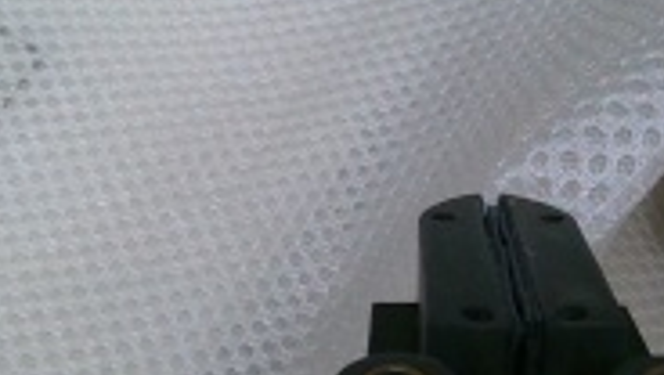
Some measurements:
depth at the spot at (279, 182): 17 cm.
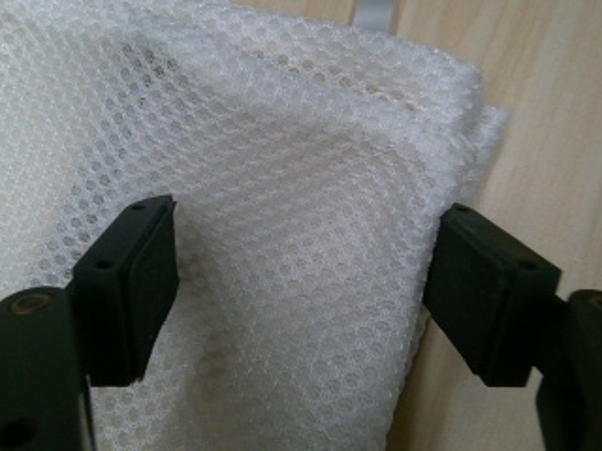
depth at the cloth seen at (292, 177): 10 cm.
